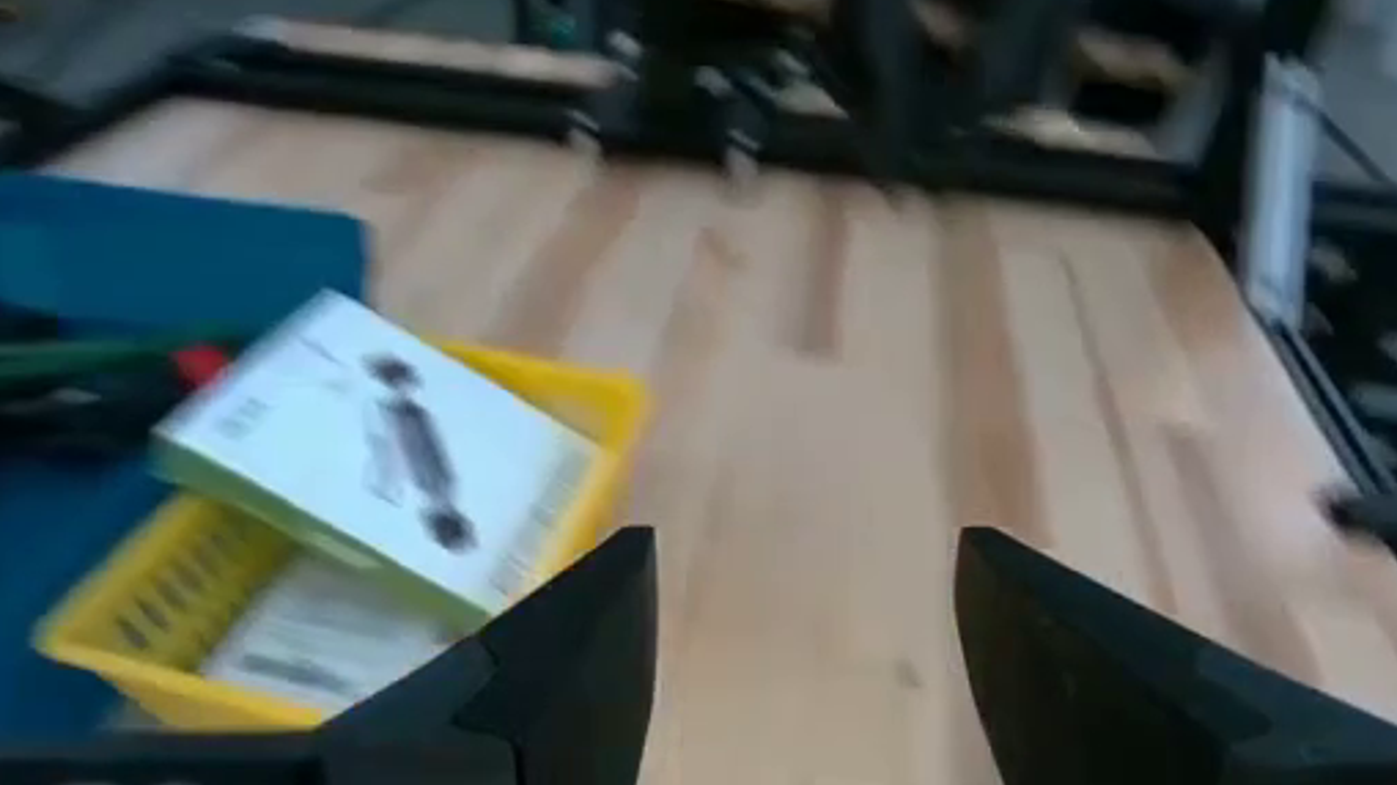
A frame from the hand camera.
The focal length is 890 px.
farther of the yellow slotted plastic basket and the white-and-green printed card box at [347, 435] - The white-and-green printed card box
the white-and-green printed card box at [347, 435] grip opening - 10.9 centimetres
